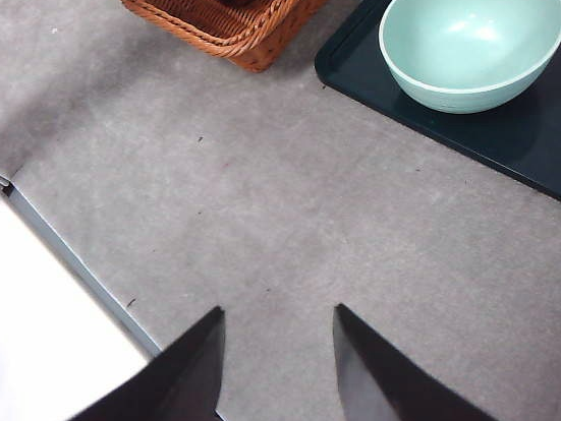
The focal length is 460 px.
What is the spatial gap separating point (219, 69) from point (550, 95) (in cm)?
28.9

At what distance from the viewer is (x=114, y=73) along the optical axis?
50.4cm

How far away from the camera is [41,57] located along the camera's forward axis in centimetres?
55.8

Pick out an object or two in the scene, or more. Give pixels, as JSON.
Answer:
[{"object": "basket", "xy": [239, 35]}]

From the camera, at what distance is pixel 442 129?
353mm

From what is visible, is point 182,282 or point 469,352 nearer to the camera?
point 469,352

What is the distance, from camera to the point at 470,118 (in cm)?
35.0

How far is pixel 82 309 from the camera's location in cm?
38.4

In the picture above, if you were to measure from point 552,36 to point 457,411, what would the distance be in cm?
31.8

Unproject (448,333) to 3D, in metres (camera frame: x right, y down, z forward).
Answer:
(0.106, 0.078, 0.293)

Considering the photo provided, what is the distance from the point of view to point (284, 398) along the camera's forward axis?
0.306m

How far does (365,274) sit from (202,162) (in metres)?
0.181

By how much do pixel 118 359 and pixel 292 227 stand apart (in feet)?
0.554

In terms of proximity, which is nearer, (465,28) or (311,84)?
(465,28)

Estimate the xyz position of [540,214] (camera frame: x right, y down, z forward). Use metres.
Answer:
(0.172, 0.002, 0.307)

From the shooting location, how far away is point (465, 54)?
371mm

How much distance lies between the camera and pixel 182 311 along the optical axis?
14.01 inches

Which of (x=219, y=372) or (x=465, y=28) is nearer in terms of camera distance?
(x=219, y=372)
